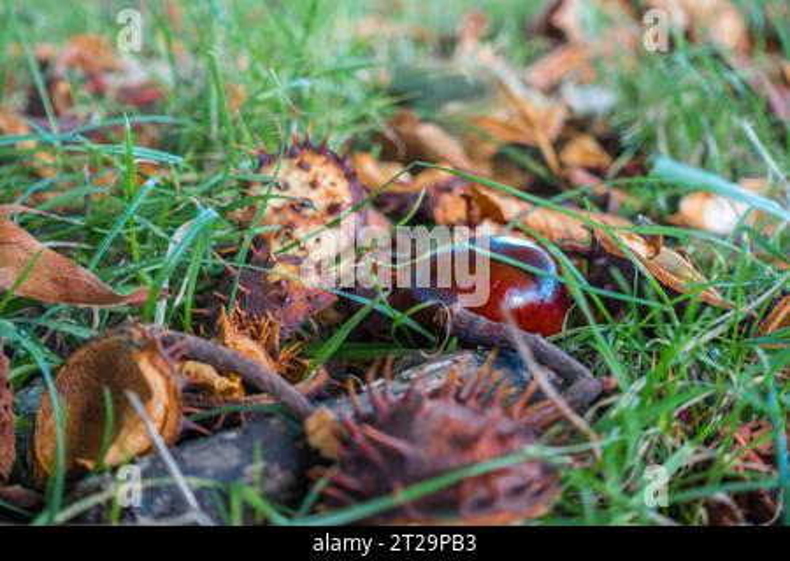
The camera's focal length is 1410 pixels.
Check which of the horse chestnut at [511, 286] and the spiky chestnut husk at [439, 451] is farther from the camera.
horse chestnut

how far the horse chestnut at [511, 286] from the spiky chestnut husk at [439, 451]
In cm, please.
8.6

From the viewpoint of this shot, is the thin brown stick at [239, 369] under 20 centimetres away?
no

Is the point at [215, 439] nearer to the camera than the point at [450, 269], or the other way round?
point at [215, 439]

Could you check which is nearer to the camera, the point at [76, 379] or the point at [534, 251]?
point at [76, 379]

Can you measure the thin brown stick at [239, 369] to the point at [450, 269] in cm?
7.7

